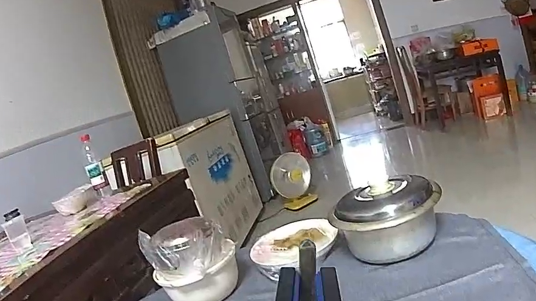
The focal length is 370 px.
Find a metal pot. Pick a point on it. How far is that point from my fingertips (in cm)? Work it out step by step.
Where the fingertips would meet: pixel (305, 282), depth ≈ 12.9 cm
Metal pot: pixel (385, 221), depth ≈ 62.3 cm
Ahead = object depth − fingertip depth = 62.3 − 12.9 = 49.4 cm
Right of the fingertips ≈ 14.0 cm
Down from the fingertips ≈ 3.5 cm
Total distance = √(ahead² + right² + down²) = √(49.4² + 14.0² + 3.5²) = 51.5 cm
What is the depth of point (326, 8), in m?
4.614
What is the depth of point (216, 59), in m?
3.017
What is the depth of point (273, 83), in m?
4.820
